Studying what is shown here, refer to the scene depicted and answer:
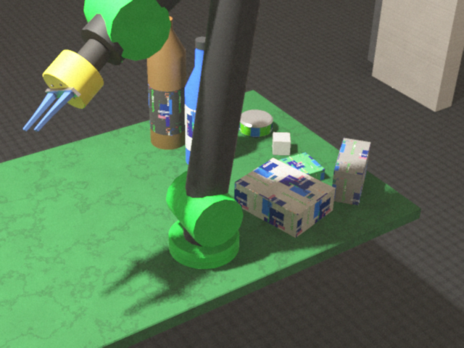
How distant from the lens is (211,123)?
1279mm

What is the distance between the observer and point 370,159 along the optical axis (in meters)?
3.105

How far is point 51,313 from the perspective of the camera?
1.304 meters

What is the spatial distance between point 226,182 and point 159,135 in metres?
0.432

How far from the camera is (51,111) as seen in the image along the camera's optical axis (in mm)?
1123

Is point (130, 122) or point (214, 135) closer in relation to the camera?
point (214, 135)

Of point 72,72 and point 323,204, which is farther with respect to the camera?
point 323,204

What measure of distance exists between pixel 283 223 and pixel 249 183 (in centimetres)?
11.6

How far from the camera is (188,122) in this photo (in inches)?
64.66

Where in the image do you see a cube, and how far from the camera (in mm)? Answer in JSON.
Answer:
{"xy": [281, 143], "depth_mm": 1732}

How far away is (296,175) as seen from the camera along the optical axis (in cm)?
157.8

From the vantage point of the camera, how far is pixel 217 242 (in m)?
1.393

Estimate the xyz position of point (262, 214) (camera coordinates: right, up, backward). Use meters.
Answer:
(0.064, -0.085, -1.534)

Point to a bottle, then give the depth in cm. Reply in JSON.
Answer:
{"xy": [167, 94], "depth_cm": 167.8}

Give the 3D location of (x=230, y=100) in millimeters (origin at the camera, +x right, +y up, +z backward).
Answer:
(-3, 125, -1259)

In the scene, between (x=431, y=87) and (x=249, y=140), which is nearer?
(x=249, y=140)

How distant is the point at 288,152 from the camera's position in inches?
68.72

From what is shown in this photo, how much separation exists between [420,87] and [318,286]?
56.10 inches

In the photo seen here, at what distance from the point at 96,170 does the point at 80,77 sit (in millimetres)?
566
